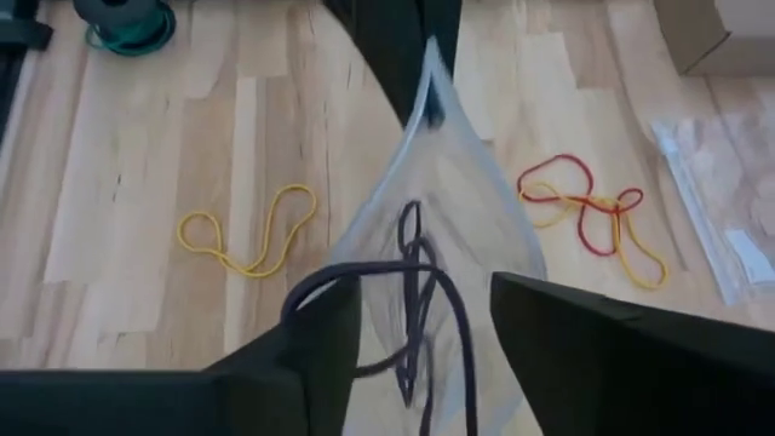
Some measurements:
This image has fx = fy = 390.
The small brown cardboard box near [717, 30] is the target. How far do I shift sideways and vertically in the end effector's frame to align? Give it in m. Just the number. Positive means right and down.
(+0.272, -0.091)
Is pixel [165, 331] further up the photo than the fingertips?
no
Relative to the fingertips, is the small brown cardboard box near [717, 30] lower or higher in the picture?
higher
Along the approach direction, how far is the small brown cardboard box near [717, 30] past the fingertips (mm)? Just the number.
276
